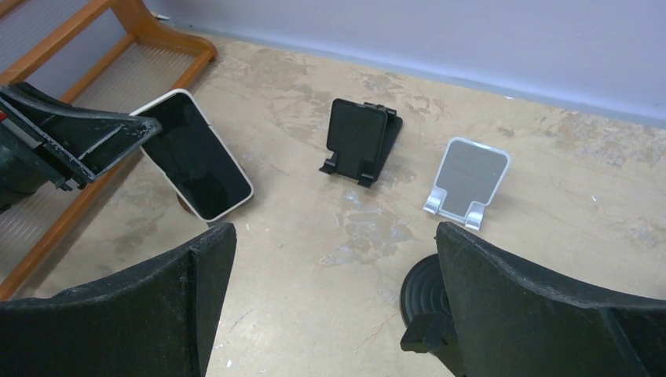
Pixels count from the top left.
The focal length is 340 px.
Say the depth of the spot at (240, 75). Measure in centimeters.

Approx. 57.5 centimeters.

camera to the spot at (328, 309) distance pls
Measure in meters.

Approx. 0.375 meters.

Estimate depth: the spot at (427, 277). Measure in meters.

Approx. 0.369 meters.

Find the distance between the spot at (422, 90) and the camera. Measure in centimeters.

Approx. 52.6 centimeters.

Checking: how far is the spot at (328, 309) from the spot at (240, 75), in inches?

Approx. 16.3 inches.

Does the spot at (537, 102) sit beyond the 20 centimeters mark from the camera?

Yes.

